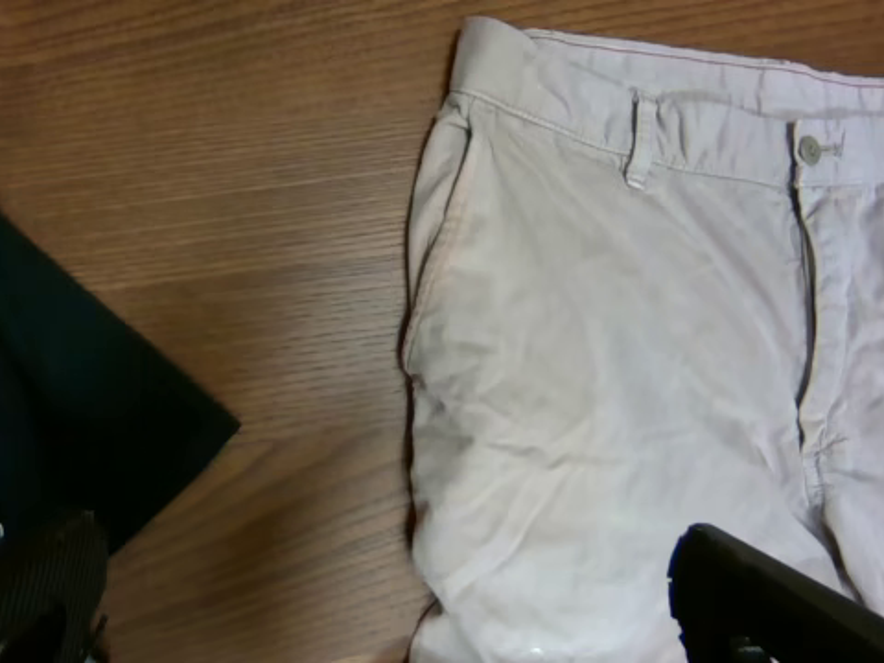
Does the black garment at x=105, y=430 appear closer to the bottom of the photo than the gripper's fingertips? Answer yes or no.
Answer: no
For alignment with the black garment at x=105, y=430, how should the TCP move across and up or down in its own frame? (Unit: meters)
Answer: 0.145 meters to the left and 0.104 meters down
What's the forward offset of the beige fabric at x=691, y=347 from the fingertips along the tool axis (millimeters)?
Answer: 239 millimeters
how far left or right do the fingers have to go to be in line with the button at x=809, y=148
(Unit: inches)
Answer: 10.0 inches to the right
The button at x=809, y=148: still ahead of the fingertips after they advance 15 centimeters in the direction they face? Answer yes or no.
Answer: yes
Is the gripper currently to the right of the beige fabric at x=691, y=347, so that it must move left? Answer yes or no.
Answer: no
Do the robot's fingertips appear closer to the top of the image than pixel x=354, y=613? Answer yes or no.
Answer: yes
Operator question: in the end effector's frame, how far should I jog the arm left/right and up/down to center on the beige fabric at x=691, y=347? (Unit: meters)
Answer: 0.174 meters to the right and 0.088 meters down
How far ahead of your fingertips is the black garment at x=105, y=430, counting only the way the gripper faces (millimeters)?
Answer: 178 millimeters
